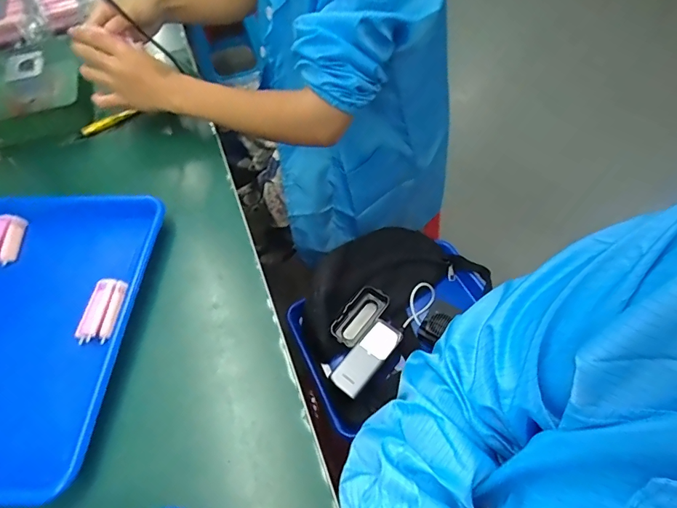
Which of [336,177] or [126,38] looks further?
[336,177]

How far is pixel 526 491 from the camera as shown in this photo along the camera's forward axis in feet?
1.01

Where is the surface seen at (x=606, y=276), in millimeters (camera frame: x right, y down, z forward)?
(155, 13, 240)

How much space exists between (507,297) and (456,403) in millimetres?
111

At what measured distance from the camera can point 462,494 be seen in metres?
0.33

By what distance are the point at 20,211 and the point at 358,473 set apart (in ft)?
1.72

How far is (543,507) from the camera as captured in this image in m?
0.28

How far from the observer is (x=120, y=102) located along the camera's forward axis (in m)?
0.60

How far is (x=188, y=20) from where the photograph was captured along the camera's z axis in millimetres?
853

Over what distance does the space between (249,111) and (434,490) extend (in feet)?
1.70

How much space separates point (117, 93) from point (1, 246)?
0.827 feet

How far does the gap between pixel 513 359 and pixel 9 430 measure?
0.46 m

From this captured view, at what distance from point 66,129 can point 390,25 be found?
503 mm

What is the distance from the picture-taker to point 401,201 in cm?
93.0

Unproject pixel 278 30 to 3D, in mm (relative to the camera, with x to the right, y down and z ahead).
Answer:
(-92, -342, 643)

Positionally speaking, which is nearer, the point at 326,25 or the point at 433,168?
the point at 326,25

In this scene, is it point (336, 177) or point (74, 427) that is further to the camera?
point (336, 177)

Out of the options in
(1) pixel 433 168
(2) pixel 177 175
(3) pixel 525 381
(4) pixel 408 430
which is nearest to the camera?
(3) pixel 525 381

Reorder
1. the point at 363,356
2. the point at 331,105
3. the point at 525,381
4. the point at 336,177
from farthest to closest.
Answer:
the point at 336,177 > the point at 363,356 > the point at 331,105 > the point at 525,381

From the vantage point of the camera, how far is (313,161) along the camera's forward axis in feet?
2.63

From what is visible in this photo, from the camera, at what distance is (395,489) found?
1.020ft

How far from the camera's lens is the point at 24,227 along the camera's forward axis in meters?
0.54

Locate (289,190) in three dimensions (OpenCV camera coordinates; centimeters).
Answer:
(-9.6, -12.5, 82.2)
